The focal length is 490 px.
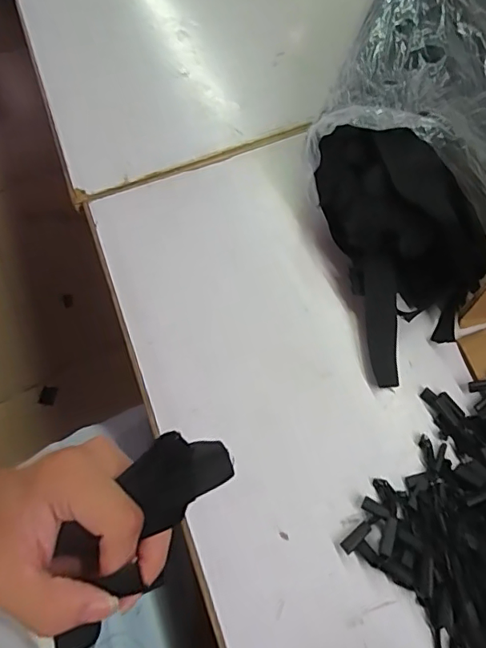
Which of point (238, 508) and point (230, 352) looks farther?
point (230, 352)

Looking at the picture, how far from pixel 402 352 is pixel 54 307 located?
1148mm

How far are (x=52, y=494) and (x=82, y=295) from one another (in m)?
1.17

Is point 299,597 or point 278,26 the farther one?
point 278,26

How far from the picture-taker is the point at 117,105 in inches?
21.41

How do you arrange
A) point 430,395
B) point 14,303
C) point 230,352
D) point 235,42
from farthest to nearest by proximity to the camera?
1. point 14,303
2. point 235,42
3. point 230,352
4. point 430,395

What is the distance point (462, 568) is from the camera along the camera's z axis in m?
0.33

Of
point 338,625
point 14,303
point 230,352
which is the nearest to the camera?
point 338,625

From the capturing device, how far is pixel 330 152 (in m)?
0.42

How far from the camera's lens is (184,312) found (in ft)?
1.49

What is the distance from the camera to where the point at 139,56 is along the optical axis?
572 millimetres

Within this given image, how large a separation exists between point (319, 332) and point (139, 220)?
0.20 m

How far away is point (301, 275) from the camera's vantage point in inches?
17.94

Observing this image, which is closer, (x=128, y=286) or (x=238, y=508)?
(x=238, y=508)

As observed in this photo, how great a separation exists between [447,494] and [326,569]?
10.0 centimetres

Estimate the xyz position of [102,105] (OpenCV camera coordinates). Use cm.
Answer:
(-15.5, -24.6, 54.1)

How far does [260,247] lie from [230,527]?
0.23 m

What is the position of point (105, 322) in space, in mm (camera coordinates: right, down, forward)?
(-348, -21, 1375)

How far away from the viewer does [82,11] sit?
2.002ft

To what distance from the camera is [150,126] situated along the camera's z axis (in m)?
0.53

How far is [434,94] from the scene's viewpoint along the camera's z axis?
332mm

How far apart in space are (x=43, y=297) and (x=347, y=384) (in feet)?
3.75

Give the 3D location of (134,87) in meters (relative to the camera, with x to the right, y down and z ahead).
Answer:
(-0.124, -0.276, 0.554)
